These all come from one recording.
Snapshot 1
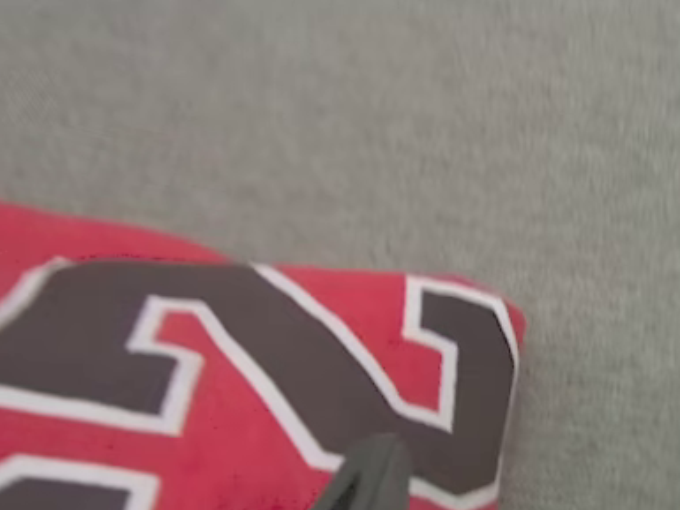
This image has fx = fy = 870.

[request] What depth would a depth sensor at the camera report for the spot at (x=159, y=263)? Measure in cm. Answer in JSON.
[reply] {"value_cm": 14.3}
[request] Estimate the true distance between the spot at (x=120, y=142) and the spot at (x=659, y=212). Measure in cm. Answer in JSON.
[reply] {"value_cm": 11.9}
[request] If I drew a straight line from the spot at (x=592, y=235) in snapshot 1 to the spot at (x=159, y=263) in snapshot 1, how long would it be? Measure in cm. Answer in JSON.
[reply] {"value_cm": 8.9}
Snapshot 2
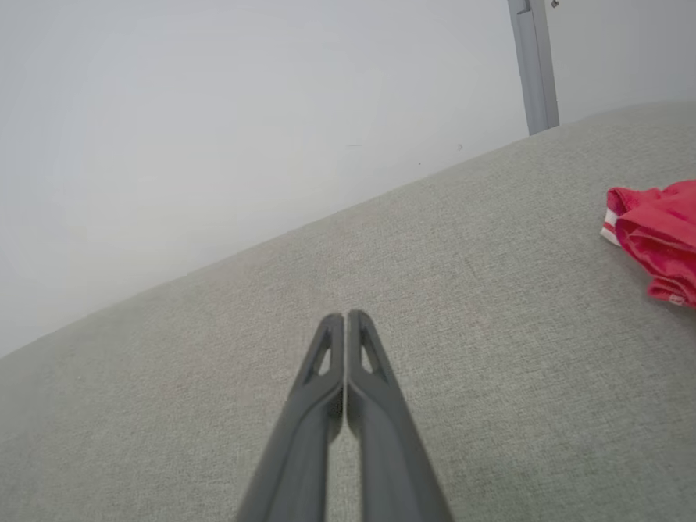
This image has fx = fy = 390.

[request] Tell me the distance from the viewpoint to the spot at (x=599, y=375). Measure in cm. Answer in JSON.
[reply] {"value_cm": 18.8}
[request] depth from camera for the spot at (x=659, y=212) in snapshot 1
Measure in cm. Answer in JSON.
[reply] {"value_cm": 18.3}
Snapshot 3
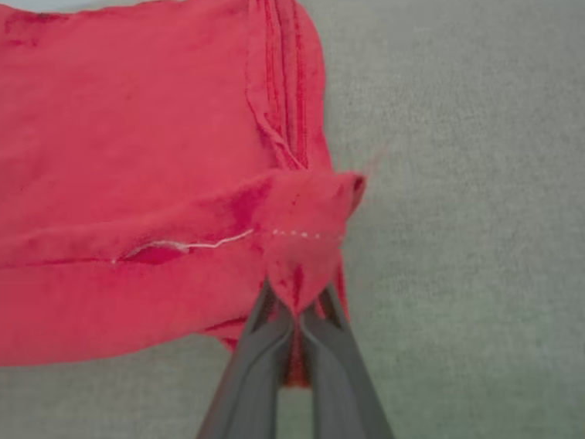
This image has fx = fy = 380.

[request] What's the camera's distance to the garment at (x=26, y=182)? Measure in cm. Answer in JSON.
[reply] {"value_cm": 20.4}
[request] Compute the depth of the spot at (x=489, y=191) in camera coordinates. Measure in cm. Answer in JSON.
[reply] {"value_cm": 18.4}
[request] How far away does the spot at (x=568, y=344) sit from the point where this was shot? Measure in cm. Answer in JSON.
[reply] {"value_cm": 15.1}
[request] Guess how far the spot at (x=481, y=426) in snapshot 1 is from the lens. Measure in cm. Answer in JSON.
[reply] {"value_cm": 13.4}
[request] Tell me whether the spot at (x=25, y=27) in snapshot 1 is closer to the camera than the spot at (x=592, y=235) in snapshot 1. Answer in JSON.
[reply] {"value": false}
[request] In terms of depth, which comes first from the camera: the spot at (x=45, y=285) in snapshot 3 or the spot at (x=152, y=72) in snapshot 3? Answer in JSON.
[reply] {"value": "spot at (x=45, y=285) in snapshot 3"}
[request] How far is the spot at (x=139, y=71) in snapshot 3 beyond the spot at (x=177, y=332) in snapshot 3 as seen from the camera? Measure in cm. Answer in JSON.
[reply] {"value_cm": 8.1}
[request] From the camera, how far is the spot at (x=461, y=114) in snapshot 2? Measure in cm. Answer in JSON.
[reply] {"value_cm": 58.4}
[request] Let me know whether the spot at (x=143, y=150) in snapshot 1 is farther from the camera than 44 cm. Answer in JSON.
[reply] {"value": false}
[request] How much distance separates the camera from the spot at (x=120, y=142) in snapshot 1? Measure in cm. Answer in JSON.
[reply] {"value_cm": 20.7}
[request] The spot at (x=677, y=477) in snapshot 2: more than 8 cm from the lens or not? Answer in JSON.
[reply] {"value": true}
